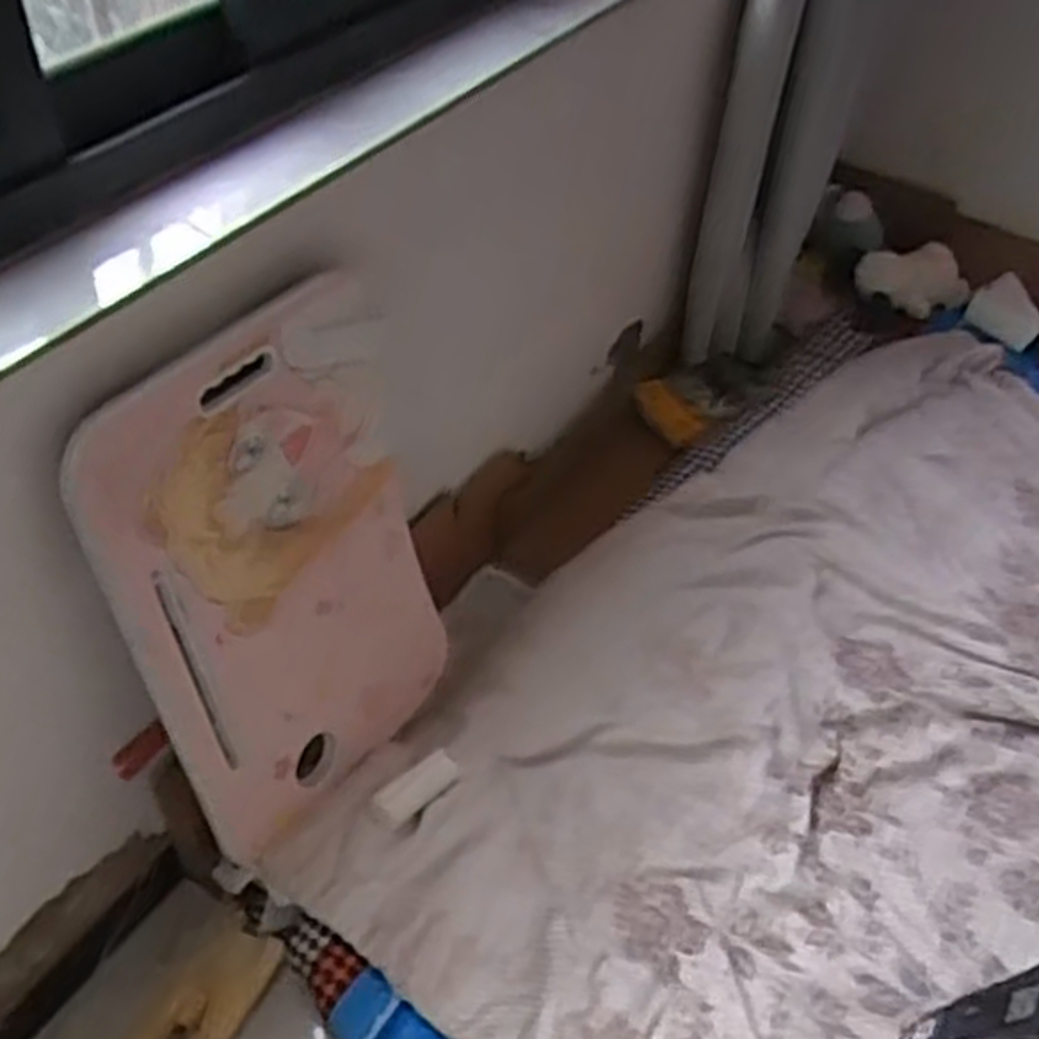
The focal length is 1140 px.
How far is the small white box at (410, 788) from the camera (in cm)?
138.0
